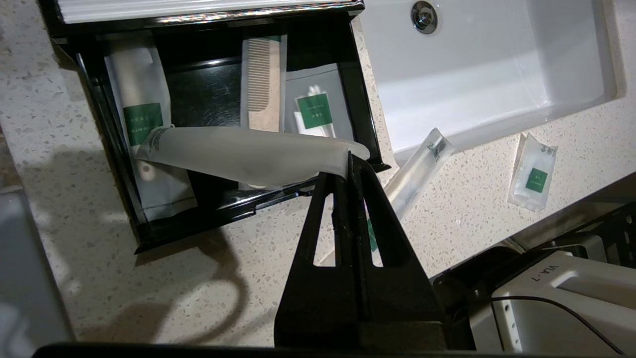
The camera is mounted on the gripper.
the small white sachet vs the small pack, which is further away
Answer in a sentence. Of the small white sachet and the small pack, the camera is farther from the small white sachet.
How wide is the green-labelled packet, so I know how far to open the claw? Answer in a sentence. The real width of the green-labelled packet is roughly 2.5 centimetres.
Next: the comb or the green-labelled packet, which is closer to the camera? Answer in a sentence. When the comb and the green-labelled packet are compared by distance to the camera, the closer is the green-labelled packet.
